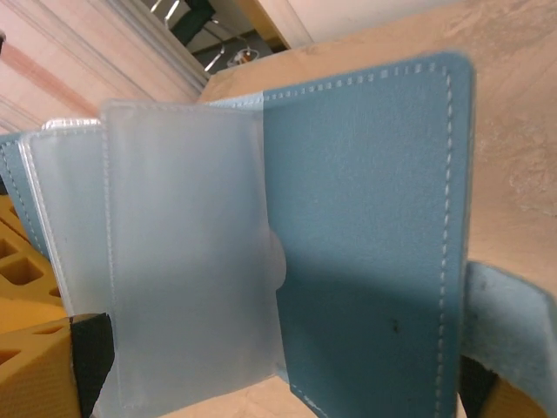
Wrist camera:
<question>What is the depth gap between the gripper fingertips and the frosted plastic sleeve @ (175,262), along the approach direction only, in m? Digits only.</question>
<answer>0.02</answer>
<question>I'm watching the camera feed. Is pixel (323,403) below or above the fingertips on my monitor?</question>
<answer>below</answer>
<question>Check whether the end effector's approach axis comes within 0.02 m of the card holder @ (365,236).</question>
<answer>no</answer>
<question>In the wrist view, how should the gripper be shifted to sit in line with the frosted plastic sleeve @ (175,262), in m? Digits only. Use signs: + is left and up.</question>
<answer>[+0.03, +0.01]</answer>
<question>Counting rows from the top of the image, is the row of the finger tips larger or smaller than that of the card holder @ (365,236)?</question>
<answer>larger</answer>
